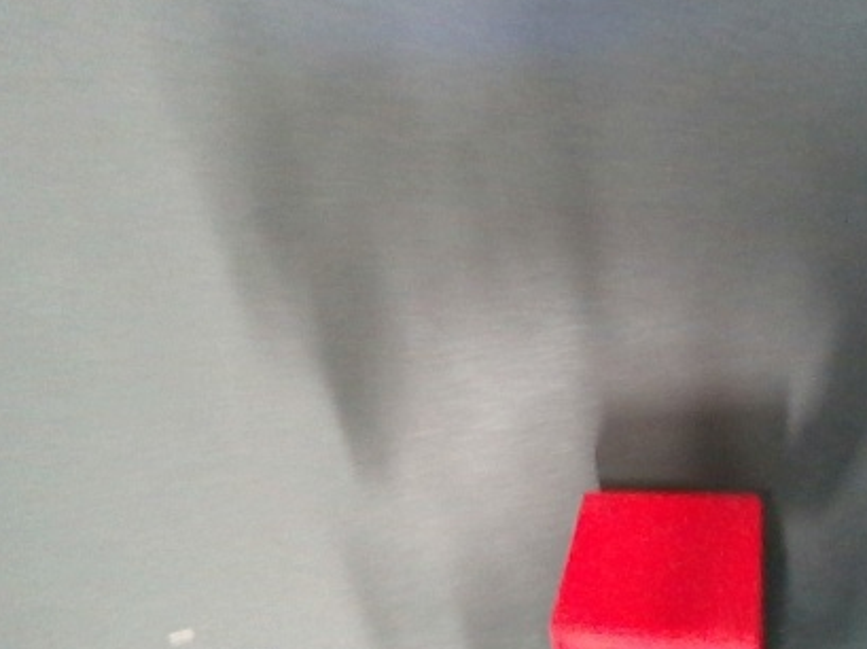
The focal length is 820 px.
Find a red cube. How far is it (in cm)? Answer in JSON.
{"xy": [658, 620], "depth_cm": 13.3}
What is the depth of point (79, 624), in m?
0.194
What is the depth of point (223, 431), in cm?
16.5
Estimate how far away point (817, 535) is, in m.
0.167
